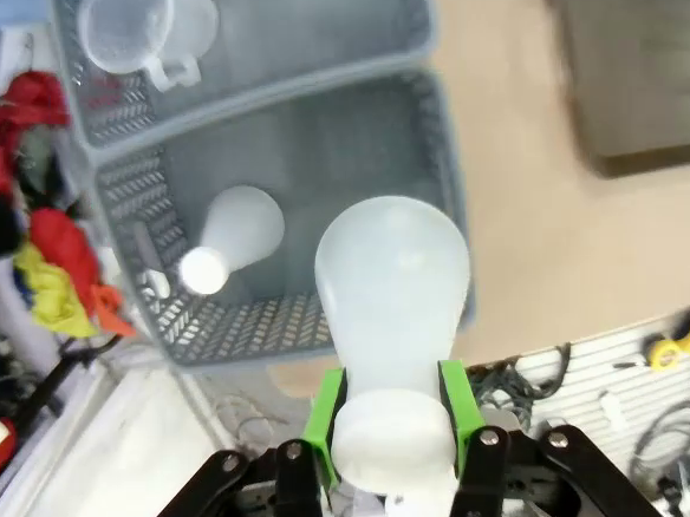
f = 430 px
Judging by depth only, is the point at (11, 156) nearer to the viewer than the point at (14, 292)?
=> Yes.
Judging by depth only, is the point at (240, 383) nearer to the viewer than the point at (609, 144)?
=> No.
Judging by depth only, is the point at (462, 411) nearer to the viewer than the point at (73, 311)?
=> Yes.
What is the Euclidean distance between the point at (609, 144) and the point at (11, 156)? Reply in plain English.
=> A straight line from the point at (609, 144) to the point at (11, 156) would be 67.4in long.
how far away is the point at (73, 311) from the point at (14, 292)
Reply in plain English.
=> The vector from the point at (14, 292) to the point at (73, 311) has a length of 29.4in.
What depth would a depth sensor at the camera report for the point at (204, 290)? Reply in plain English.
=> The image puts the point at (204, 290) at a depth of 13.5in.
Distance from the point at (240, 383) to the point at (204, 290)? Reply in plain English.
=> Between the point at (204, 290) and the point at (240, 383), the distance is 58.0in.
